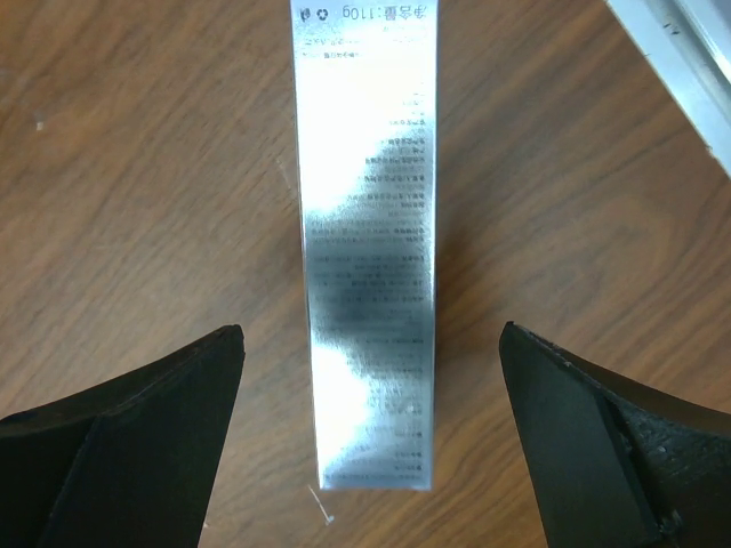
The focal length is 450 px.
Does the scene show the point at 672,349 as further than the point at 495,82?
Yes

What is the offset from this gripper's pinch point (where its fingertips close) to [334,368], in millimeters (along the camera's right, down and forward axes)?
(-12, 11, 2)

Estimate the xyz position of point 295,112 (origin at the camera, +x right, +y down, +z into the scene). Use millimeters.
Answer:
(-30, -64, 171)

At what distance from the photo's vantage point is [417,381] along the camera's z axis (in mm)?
152

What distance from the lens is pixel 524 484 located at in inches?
8.24

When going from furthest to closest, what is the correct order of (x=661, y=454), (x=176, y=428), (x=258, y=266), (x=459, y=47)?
(x=258, y=266) > (x=459, y=47) > (x=176, y=428) > (x=661, y=454)

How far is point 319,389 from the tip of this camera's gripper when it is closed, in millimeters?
27

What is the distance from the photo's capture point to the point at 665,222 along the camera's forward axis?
0.577ft

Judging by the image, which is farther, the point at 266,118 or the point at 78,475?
the point at 266,118

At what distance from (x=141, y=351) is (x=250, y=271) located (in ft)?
0.212

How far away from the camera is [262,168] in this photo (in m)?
0.177

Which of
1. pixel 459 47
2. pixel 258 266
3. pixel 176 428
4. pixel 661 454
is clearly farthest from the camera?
pixel 258 266

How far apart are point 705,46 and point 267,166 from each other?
177mm

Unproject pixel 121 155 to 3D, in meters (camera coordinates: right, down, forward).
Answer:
(-0.101, -0.050, 0.177)

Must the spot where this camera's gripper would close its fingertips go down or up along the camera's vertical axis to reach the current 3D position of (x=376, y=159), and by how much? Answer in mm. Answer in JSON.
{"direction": "up", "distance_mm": 54}

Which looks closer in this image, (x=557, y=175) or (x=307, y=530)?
(x=557, y=175)

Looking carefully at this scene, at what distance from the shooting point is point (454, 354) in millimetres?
194

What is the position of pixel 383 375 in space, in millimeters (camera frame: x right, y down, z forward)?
(3, 32, 152)

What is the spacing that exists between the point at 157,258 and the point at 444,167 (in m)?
0.124

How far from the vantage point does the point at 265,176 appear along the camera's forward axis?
177mm

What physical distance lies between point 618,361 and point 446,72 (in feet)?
0.456

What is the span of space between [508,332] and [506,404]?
2.71 inches

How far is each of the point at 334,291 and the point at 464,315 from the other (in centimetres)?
6.8

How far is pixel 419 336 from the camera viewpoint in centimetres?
14.8

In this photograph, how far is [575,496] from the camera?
0.314 ft

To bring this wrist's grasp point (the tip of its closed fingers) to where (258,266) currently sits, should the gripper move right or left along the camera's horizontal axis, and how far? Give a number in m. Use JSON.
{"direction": "left", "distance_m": 0.047}

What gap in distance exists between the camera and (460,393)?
0.198 metres
